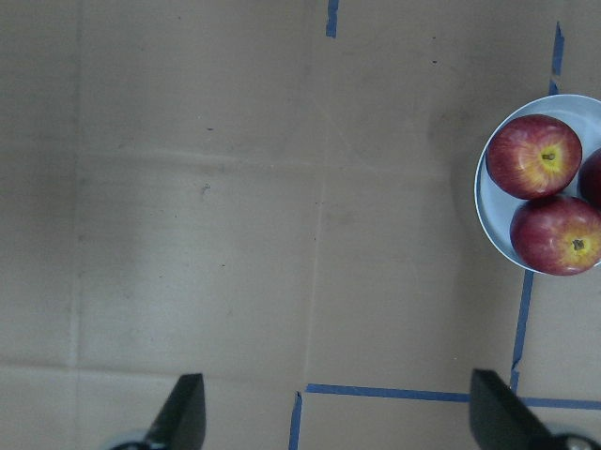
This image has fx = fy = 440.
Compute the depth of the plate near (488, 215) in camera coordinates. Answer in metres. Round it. 0.46
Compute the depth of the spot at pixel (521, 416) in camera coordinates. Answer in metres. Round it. 0.11
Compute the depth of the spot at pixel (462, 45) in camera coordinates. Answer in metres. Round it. 0.45
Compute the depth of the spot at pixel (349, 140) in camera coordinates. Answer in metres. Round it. 0.45
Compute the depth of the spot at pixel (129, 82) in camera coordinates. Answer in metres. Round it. 0.44
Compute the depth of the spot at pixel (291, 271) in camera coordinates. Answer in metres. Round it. 0.46
